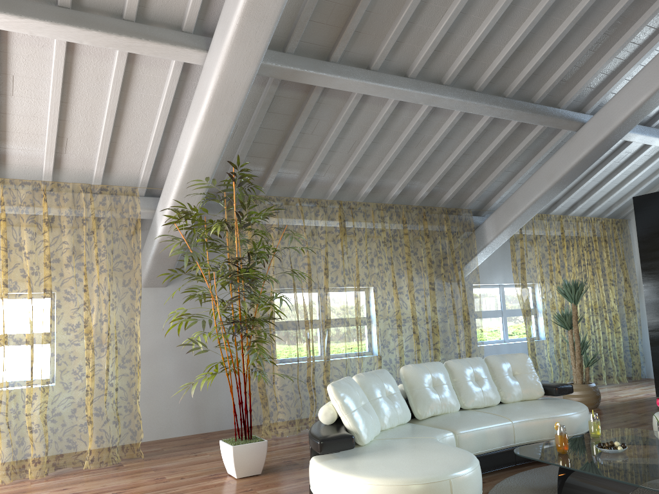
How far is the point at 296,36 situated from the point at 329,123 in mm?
1204

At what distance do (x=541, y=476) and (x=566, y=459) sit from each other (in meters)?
0.76

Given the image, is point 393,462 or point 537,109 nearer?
point 393,462

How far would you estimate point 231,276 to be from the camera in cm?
461

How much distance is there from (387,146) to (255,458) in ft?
11.6

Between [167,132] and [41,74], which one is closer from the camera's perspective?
[41,74]

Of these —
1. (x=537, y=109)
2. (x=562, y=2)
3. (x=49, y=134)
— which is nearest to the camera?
(x=49, y=134)

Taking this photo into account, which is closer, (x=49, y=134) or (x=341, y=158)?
(x=49, y=134)

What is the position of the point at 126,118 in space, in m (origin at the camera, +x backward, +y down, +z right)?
(-4.97, -1.12, -1.77)

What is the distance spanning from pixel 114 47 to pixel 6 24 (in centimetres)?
67

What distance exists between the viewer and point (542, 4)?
16.7 ft

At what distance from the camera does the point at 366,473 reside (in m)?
3.05

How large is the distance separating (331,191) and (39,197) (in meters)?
7.72

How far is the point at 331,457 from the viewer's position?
343 cm

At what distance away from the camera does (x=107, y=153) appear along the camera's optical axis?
5170mm

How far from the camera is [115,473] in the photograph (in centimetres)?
483

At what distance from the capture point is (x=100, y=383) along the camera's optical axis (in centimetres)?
1077

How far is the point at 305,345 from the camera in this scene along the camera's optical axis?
11268 mm

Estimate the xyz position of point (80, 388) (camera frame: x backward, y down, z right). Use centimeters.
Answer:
(-1103, 274, -481)

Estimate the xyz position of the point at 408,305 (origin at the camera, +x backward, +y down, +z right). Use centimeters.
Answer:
(-1181, 122, 163)

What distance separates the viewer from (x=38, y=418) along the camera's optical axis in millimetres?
10675

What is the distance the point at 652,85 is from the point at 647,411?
11.6 feet

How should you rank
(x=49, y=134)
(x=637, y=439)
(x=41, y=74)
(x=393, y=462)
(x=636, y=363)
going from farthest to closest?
(x=636, y=363) > (x=49, y=134) > (x=41, y=74) > (x=637, y=439) > (x=393, y=462)
